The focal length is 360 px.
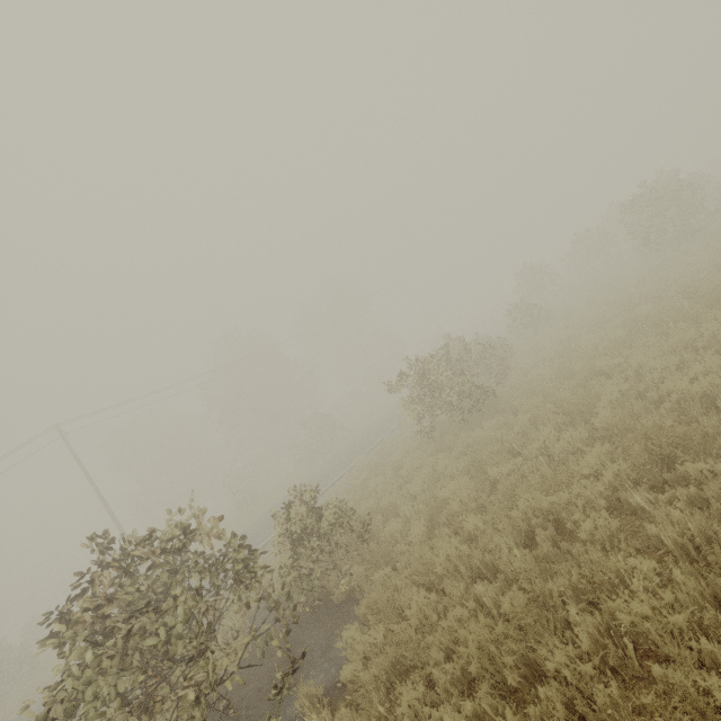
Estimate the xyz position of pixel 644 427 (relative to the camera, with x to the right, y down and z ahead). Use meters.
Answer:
(4.11, 0.97, 5.21)

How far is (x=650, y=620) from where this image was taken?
3.16 m

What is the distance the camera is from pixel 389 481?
39.2 ft

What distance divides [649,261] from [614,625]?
18667 mm

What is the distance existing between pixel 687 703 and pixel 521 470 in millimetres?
4717

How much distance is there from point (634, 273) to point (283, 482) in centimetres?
2654

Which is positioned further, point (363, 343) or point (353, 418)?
point (363, 343)

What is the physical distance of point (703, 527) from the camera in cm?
374

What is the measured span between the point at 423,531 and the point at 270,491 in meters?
23.3

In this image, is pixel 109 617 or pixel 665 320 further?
pixel 665 320

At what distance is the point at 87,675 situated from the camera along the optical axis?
4629 mm

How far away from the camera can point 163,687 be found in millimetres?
5949

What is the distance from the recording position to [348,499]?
44.0 ft

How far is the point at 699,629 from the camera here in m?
3.14

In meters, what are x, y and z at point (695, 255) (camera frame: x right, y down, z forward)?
(12.79, -4.02, 13.76)

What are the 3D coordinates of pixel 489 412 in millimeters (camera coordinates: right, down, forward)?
(4185, 1699, 11695)

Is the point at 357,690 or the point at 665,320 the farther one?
the point at 665,320

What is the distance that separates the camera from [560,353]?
40.4 feet

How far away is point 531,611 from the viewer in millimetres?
3840

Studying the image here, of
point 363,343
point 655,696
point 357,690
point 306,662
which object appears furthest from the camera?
point 363,343

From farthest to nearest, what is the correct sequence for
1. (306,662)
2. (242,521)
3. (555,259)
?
1. (555,259)
2. (242,521)
3. (306,662)
